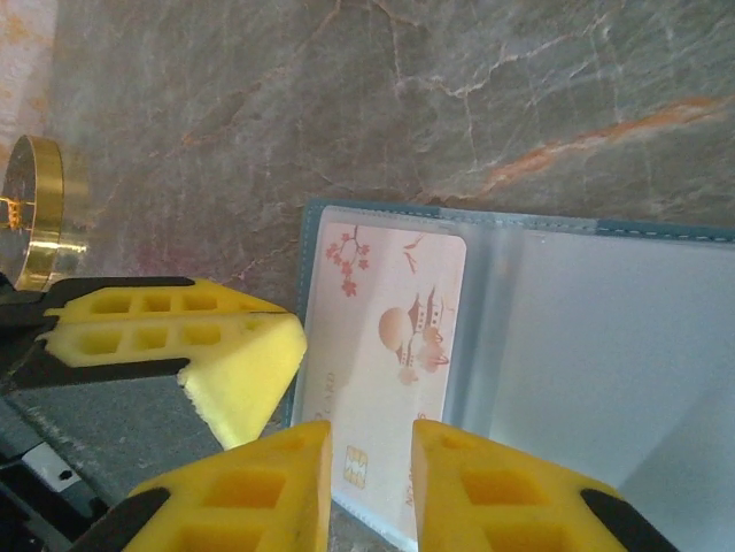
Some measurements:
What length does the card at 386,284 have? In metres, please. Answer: 0.09 m
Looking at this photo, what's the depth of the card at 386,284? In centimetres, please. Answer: 14 cm
